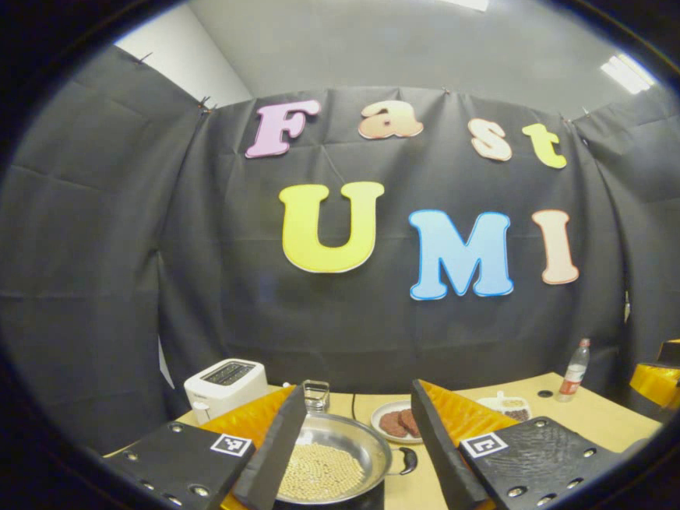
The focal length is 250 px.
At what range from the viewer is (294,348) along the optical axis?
0.775 meters

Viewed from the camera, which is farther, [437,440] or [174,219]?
[174,219]

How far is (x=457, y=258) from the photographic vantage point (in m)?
0.759

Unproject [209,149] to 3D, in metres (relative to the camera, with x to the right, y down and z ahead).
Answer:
(-0.611, -0.554, 0.939)

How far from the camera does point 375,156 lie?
837 millimetres

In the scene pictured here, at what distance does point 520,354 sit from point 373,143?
1.054m

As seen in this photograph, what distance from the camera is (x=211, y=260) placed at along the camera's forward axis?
82.7 cm

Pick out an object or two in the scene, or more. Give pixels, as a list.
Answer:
- steel pot [329,465]

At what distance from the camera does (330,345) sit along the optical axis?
76.8cm

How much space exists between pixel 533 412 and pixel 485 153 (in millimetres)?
1040

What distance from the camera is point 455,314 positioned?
2.416 feet

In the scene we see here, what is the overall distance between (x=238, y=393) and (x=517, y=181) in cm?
119.2

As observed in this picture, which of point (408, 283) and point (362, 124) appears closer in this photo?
point (408, 283)

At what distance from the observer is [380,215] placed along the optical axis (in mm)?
801

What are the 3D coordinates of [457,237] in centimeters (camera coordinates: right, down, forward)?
(39.2, -7.1, 76.6)

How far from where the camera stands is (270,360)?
77.6cm

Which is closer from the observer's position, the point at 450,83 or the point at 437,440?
the point at 437,440

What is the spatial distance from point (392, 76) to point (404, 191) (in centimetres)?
178.0
